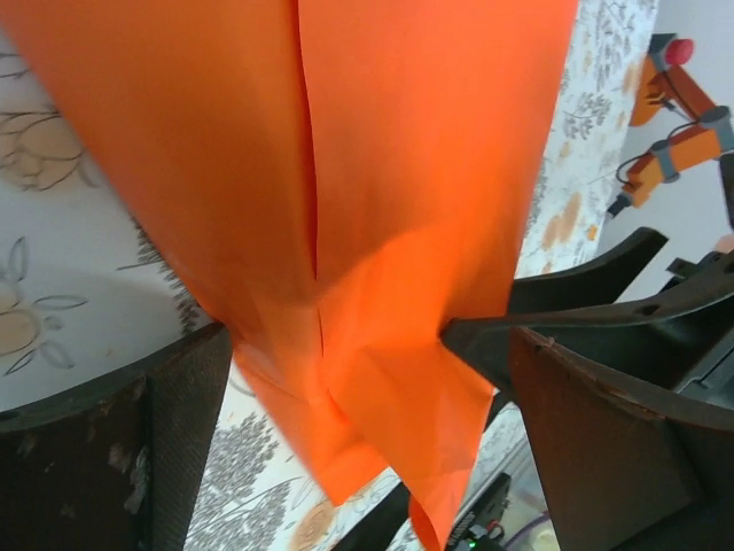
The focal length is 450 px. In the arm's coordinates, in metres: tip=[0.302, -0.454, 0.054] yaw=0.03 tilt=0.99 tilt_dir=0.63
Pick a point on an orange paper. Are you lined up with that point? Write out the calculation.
Orange paper: pixel (401, 173)
Where the gripper would land if it went straight down: (340, 323)
Offset right in the image ≈ 0.032 m
Offset up in the image ≈ 0.047 m
Image right, in the arm's axes = (cos(yaw), sin(yaw)) = (cos(0.03), sin(0.03)) = (1.000, 0.030)
Image up, in the arm's axes = (-sin(yaw), cos(yaw)) = (-0.030, 1.000)
Move = offset right × image right + offset up × image up = 0.032 × (1.000, 0.030) + 0.047 × (-0.030, 1.000) = (0.031, 0.048) m
Goal = tip + move = (0.302, -0.454) + (0.031, 0.048) = (0.333, -0.406) m
Distance to move = √(0.031² + 0.048²) = 0.057 m
Lined up (within 0.02 m)? 0.057 ≥ 0.02, so no
